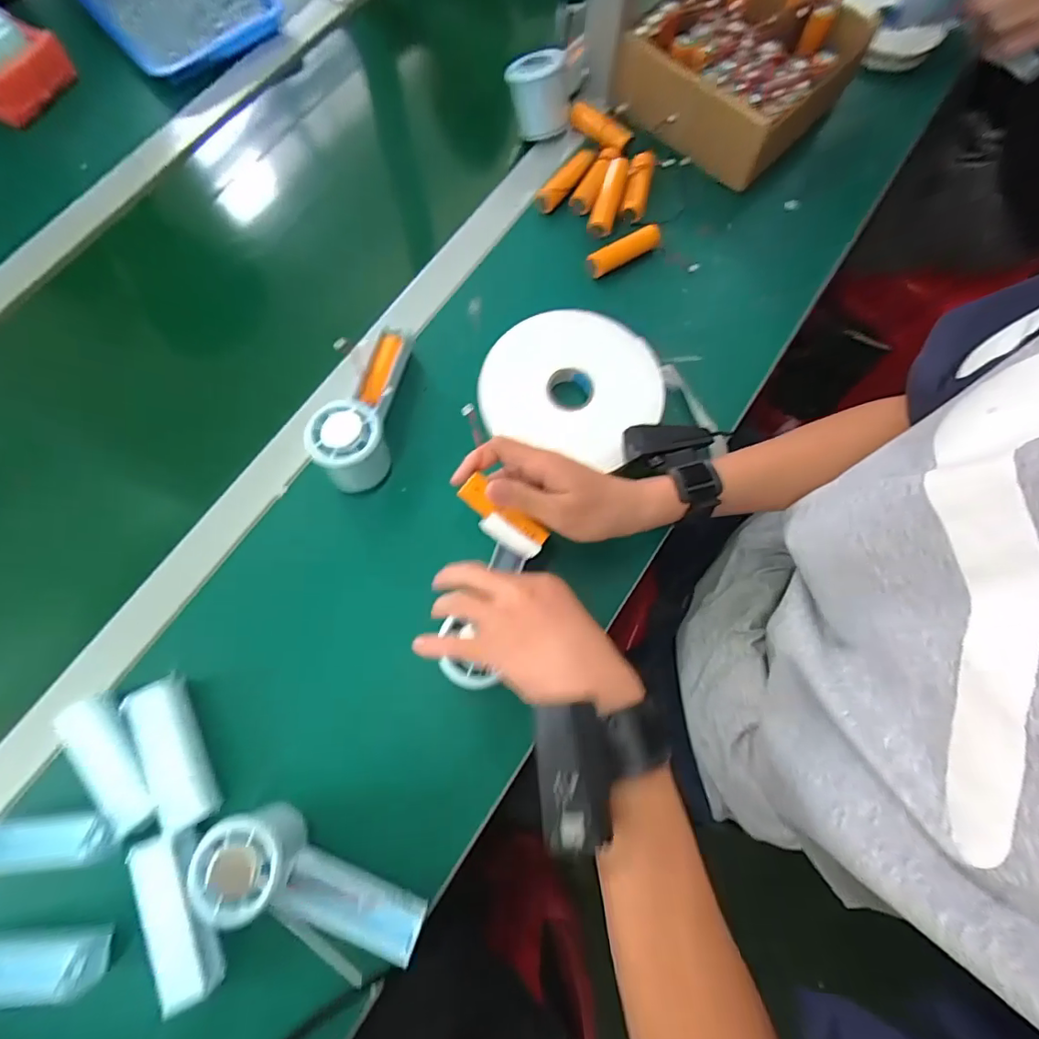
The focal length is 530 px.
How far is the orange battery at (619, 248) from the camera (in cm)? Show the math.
Endpoints: (589, 269), (660, 232)
True span ≈ 7.9 cm
Span in pixels = √((660 − 589)² + (269 − 232)²) = 80 px
Depth = focal length × true span ÷ span in pixels = 530 × 7.9 ÷ 80 = 52.3 cm
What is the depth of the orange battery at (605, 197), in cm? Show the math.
Endpoints: (623, 156), (595, 235)
True span ≈ 8.3 cm
Span in pixels = √((623 − 595)² + (235 − 156)²) = 84 px
Depth = focal length × true span ÷ span in pixels = 530 × 8.3 ÷ 84 = 52.4 cm
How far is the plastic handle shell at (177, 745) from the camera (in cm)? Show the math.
Endpoints: (149, 684), (195, 826)
True span ≈ 10.9 cm
Span in pixels = √((195 − 149)² + (826 − 684)²) = 149 px
Depth = focal length × true span ÷ span in pixels = 530 × 10.9 ÷ 149 = 38.8 cm
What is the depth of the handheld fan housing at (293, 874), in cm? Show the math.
Endpoints: (190, 859), (427, 906)
True span ≈ 16.2 cm
Span in pixels = √((427 − 190)² + (906 − 859)²) = 242 px
Depth = focal length × true span ÷ span in pixels = 530 × 16.2 ÷ 242 = 35.5 cm
